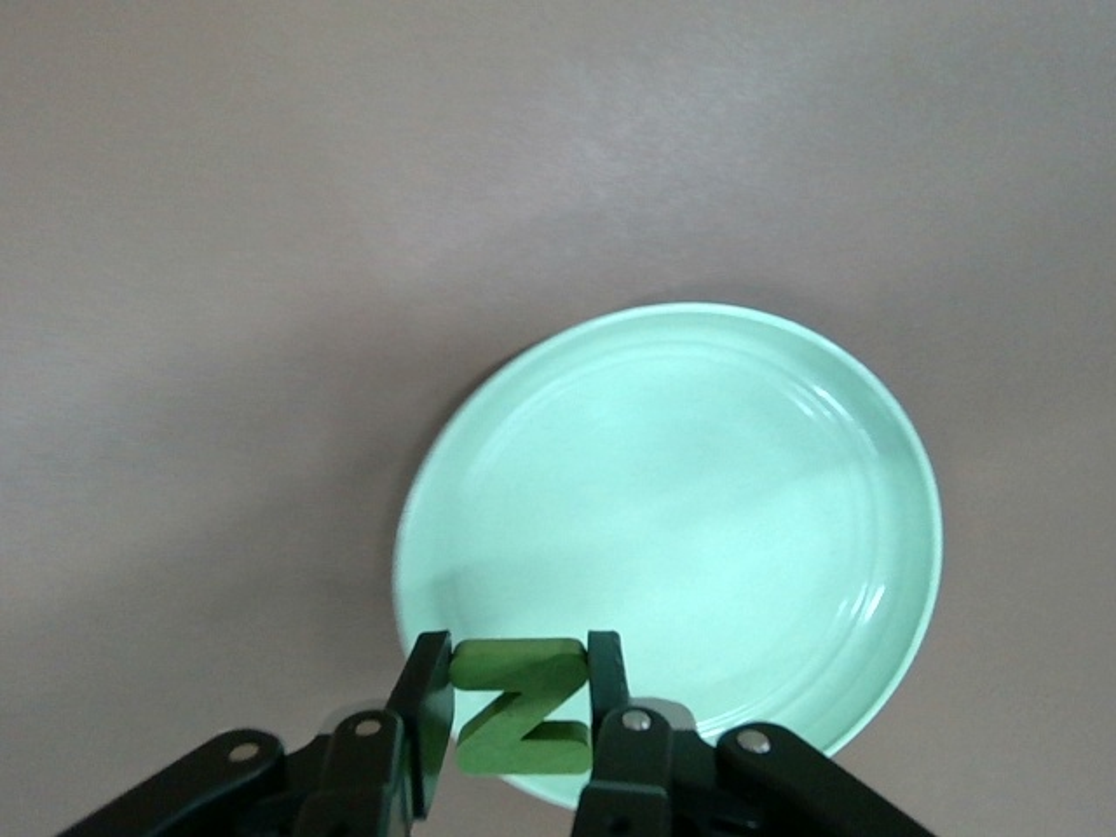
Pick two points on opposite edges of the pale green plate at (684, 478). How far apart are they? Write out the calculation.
True size ≈ 19.0 cm
Edge pixels: (442, 436), (937, 588)
Size in the image = √((937 - 442)² + (588 - 436)²) = 518 px
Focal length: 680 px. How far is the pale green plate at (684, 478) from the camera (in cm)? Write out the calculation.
Distance = focal length × true size / size in the image = 680 × 19.0 / 518 = 24.9 cm
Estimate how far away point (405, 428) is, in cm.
24.8
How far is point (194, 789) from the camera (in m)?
0.099
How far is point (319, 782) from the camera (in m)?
0.099
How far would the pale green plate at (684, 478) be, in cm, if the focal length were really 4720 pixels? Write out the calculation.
Distance = focal length × true size / size in the image = 4720 × 19.0 / 518 = 173.1 cm
